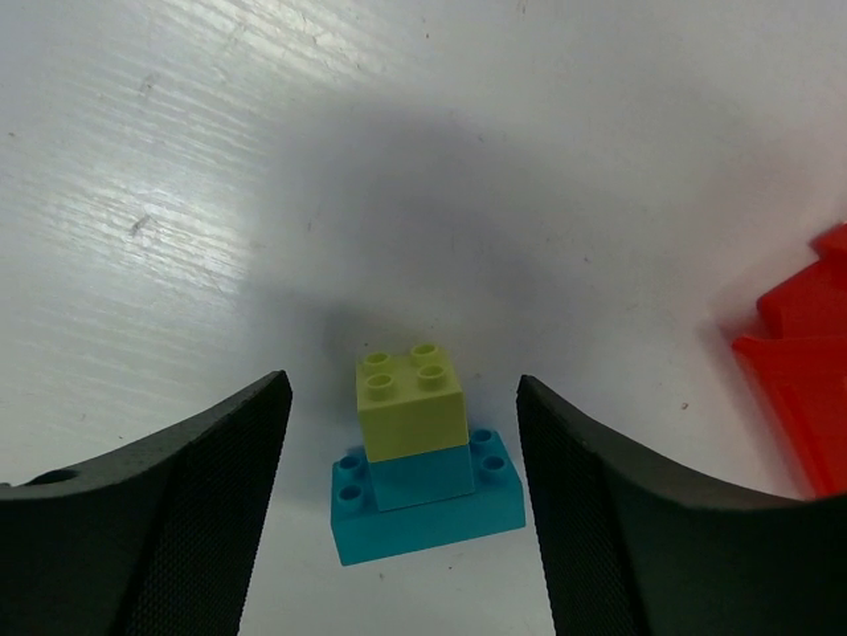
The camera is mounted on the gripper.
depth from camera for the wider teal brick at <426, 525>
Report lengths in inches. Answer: Approx. 6.6 inches
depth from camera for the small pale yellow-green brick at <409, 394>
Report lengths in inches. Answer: Approx. 6.0 inches
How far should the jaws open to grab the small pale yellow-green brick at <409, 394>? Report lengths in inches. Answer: Approx. 1.2 inches
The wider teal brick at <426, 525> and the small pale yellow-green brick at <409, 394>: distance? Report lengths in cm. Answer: Approx. 4.7 centimetres
